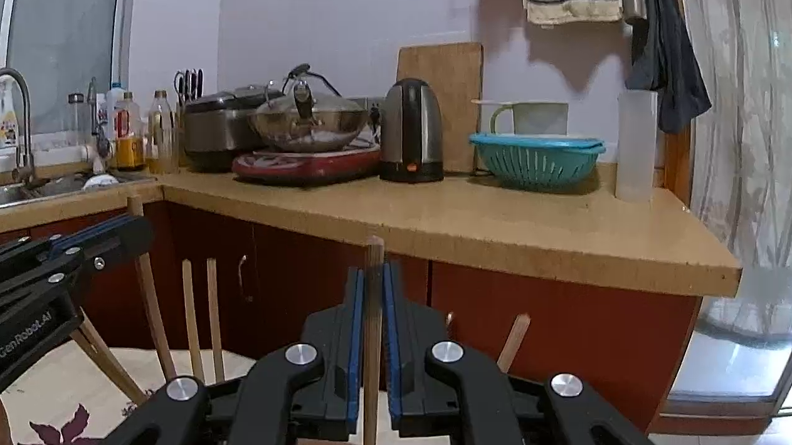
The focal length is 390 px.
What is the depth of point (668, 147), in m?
0.718
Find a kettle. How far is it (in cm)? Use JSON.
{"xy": [411, 115], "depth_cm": 80.9}
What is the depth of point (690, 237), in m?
0.387
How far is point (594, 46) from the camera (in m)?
0.812
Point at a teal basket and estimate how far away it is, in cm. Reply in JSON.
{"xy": [530, 163], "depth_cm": 70.4}
